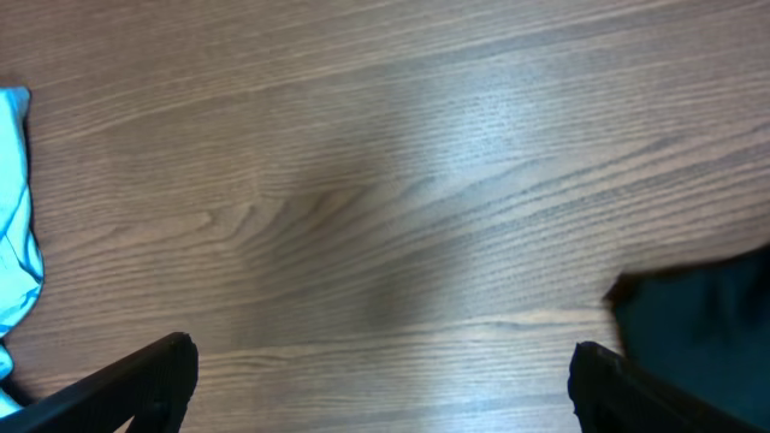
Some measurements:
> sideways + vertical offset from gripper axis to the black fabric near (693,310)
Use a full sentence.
To line the gripper up with the black fabric near (693,310) in its own frame, it should move 24.0 centimetres to the right and 12.6 centimetres down.
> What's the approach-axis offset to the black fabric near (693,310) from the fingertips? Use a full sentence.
Depth-wise, along the approach, the black fabric near (693,310) lies in front of the fingers by 16.9 centimetres.
